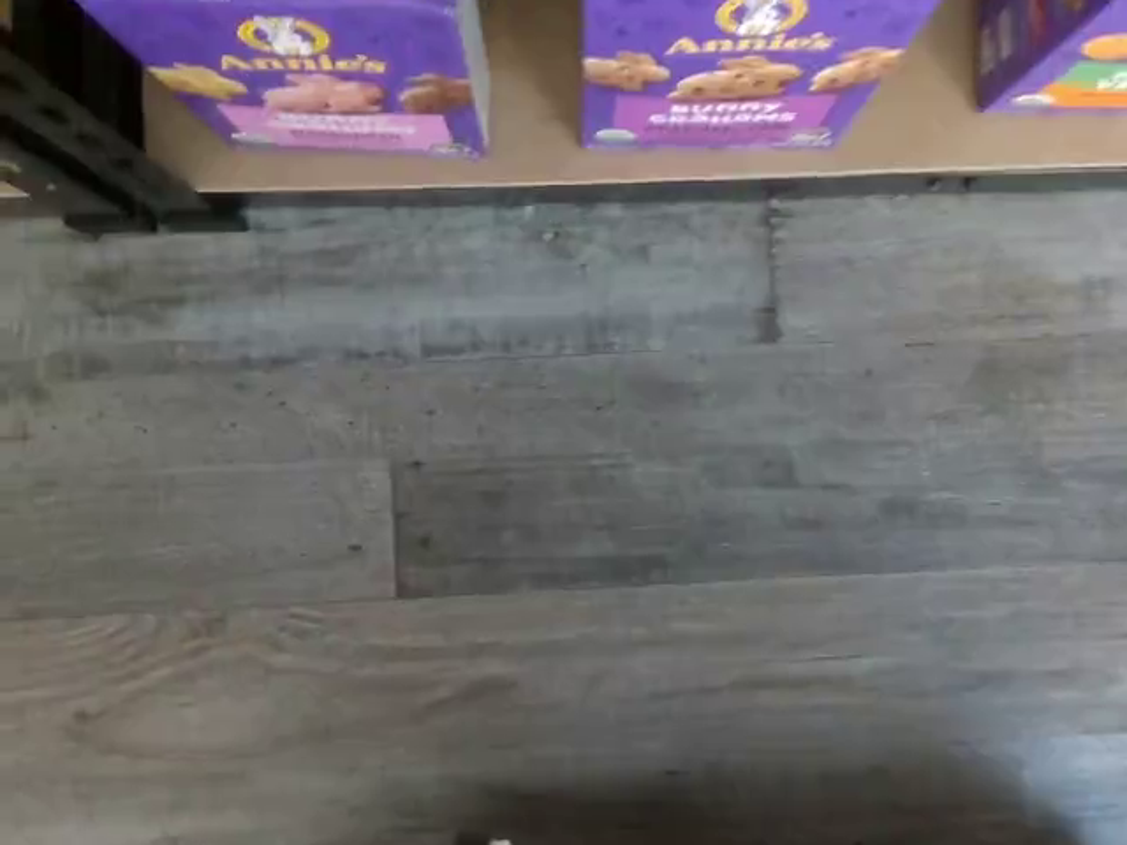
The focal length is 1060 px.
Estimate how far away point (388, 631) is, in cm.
63.7
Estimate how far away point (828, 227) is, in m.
0.652
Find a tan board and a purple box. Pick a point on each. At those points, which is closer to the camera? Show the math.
Tan board: pixel (921, 124), depth ≈ 58.6 cm
Purple box: pixel (780, 74), depth ≈ 47.2 cm
Compare the depths: 47.2 < 58.6
Closer: purple box
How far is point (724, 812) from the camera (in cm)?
62.9
